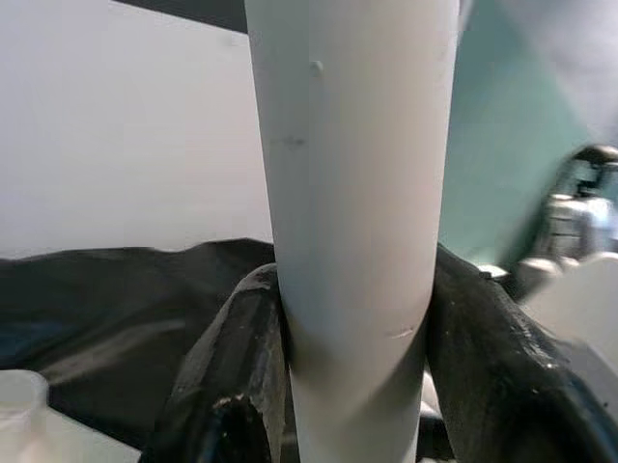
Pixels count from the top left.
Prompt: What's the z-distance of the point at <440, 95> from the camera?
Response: About 6 cm

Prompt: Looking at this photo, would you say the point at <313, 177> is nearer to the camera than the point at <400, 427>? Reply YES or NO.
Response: YES

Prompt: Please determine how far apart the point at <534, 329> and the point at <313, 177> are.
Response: About 4 cm

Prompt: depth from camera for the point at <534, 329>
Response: About 6 cm

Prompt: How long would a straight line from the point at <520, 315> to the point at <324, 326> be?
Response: About 3 cm

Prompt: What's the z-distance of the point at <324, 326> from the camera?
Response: About 7 cm

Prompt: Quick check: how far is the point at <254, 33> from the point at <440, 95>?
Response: About 3 cm

